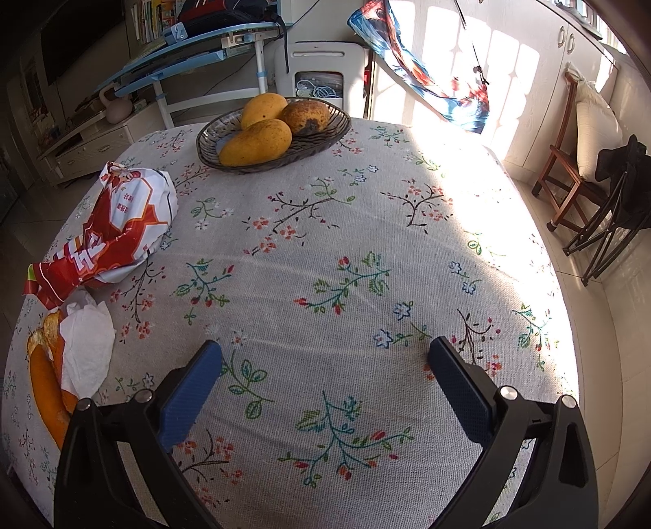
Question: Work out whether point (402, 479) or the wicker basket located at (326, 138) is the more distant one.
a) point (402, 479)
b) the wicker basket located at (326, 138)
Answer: b

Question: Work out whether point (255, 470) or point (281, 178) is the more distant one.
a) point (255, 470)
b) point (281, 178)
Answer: b

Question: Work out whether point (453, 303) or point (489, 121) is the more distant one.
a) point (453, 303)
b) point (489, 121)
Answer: b

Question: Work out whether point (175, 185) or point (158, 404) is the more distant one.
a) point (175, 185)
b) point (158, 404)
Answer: a

